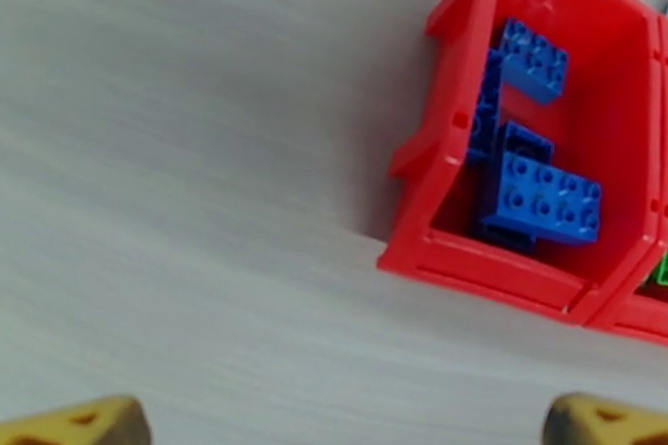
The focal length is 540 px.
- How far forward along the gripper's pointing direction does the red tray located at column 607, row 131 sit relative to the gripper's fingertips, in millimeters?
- 195 millimeters or so.
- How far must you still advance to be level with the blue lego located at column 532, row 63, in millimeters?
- About 229 millimeters along the axis.
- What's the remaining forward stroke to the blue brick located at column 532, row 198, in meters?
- 0.154 meters ahead.
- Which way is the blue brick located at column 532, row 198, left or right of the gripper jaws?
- Easy: right.
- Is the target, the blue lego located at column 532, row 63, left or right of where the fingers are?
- For the blue lego located at column 532, row 63, it's right.
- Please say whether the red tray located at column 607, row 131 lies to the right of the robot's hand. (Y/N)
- Y
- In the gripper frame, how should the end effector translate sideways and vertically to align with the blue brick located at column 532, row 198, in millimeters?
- Shift 93 millimeters to the right and 39 millimeters down.
